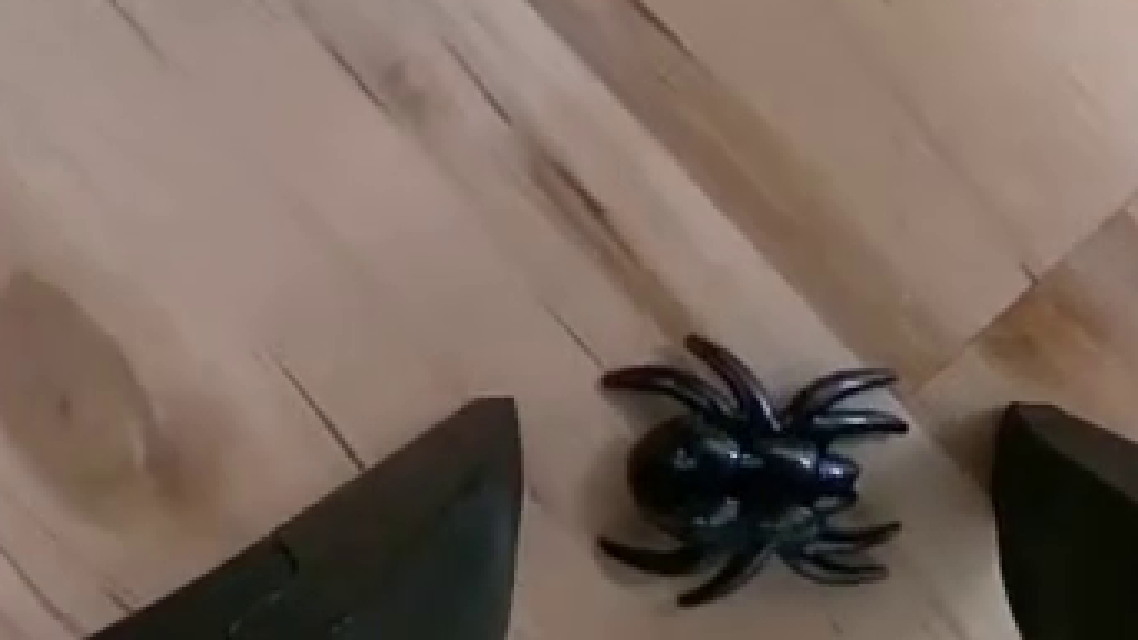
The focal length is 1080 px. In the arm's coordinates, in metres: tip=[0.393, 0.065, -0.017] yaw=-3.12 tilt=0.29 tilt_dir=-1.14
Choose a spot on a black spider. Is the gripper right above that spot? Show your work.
Black spider: at (744, 472)
Where the gripper would land: (771, 435)
Error right in the picture ≈ -0.002 m
Error up in the picture ≈ -0.001 m
Picture right, in the arm's axes = (cos(yaw), sin(yaw)) = (cos(-3.12), sin(-3.12)) = (-1.000, -0.022)
Picture up, in the arm's axes = (-sin(yaw), cos(yaw)) = (0.022, -1.000)
Move = error right * picture right + error up * picture up = -0.002 * (-1.000, -0.022) + (-0.001) * (0.022, -1.000) = (0.002, 0.001) m
Target = tip + move = (0.393, 0.065) + (0.002, 0.001) = (0.395, 0.066) m
Distance to move = sqrt(0.002^2 + 0.001^2) = 0.002 m
Lined up (within 0.02 m)? 0.002 < 0.02, so yes
